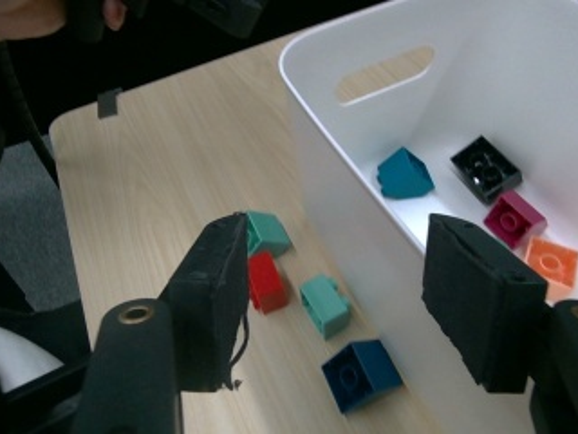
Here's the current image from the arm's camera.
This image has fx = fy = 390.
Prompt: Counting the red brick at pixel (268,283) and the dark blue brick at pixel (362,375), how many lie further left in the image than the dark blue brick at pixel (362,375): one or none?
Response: one

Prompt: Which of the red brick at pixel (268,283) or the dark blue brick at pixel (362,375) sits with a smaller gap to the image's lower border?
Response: the dark blue brick

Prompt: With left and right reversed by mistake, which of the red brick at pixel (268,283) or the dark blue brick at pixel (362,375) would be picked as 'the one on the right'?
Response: the red brick

